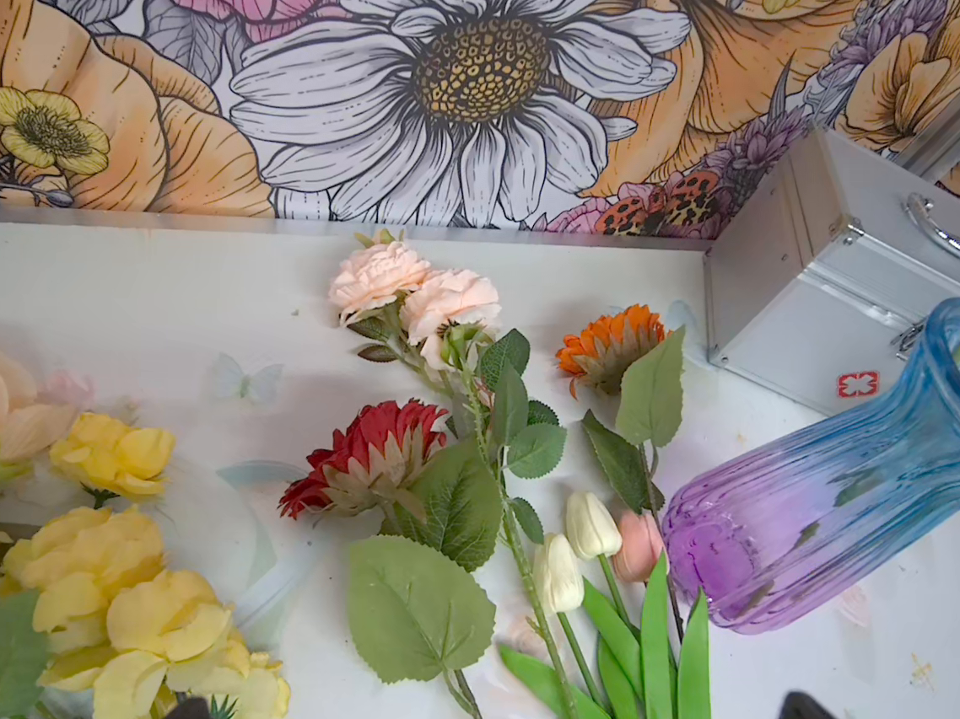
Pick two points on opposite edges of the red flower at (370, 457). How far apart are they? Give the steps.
Actual size ~ 8.4 cm
Opposite edges: (314, 510), (429, 404)
Apparent size = sqrt((429 - 314)**2 + (510 - 404)**2) = 156 px
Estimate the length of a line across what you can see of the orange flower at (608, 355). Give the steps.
Actual size ~ 7.8 cm
Opposite edges: (570, 377), (662, 325)
Apparent size = sqrt((662 - 570)**2 + (377 - 325)**2) = 106 px
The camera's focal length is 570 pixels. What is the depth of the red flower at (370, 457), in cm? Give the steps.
Distance = focal length * actual size / apparent size = 570 * 8.4 / 156 = 30.7 cm
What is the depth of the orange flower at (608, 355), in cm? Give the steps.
Distance = focal length * actual size / apparent size = 570 * 7.8 / 106 = 41.9 cm
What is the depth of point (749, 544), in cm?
34.2
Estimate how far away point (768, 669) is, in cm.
39.3
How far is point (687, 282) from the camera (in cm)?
59.7
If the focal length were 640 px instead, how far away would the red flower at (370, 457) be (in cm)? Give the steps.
Distance = focal length * actual size / apparent size = 640 * 8.4 / 156 = 34.5 cm
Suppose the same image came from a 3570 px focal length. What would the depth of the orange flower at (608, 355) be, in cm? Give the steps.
Distance = focal length * actual size / apparent size = 3570 * 7.8 / 106 = 262.7 cm
